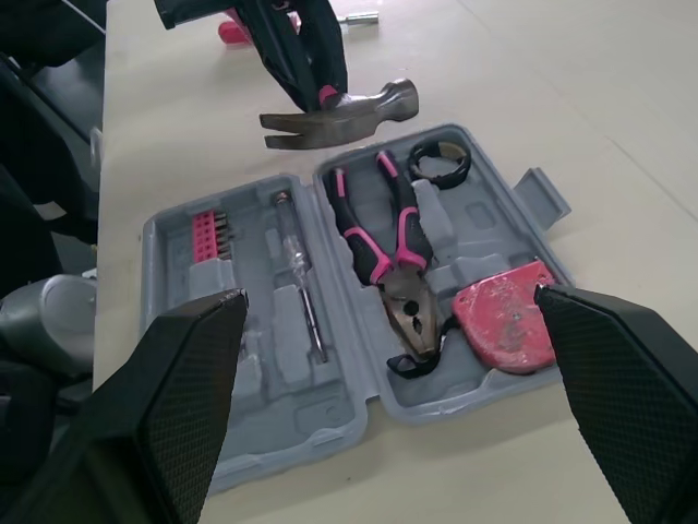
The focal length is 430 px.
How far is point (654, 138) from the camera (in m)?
0.31
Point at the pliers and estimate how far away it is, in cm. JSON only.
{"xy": [406, 294], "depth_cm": 24.7}
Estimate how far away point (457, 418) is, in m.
0.22
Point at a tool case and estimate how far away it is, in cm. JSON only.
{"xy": [299, 412], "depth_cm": 22.0}
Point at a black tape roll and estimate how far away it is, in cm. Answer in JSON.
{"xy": [454, 152], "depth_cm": 31.3}
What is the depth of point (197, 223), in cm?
30.4
